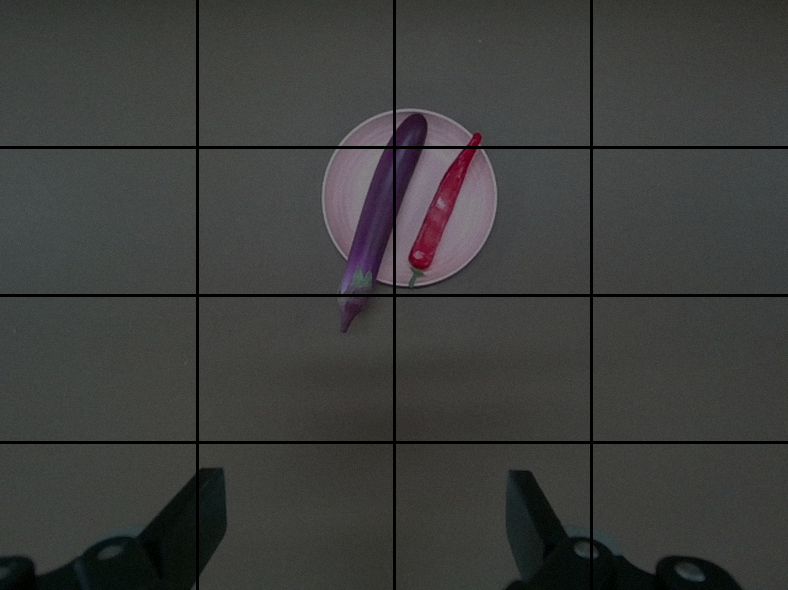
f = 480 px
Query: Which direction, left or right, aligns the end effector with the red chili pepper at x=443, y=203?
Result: right
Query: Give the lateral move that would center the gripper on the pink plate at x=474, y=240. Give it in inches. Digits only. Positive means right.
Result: 3.8
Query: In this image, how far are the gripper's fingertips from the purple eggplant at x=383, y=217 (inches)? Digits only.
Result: 15.0
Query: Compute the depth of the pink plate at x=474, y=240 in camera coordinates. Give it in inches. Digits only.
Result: 21.2
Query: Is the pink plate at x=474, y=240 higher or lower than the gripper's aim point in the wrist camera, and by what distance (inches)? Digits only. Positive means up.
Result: 3.8
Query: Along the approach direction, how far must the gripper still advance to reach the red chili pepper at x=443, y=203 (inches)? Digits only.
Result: 14.5
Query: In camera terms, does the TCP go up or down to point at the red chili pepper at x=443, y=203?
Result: up
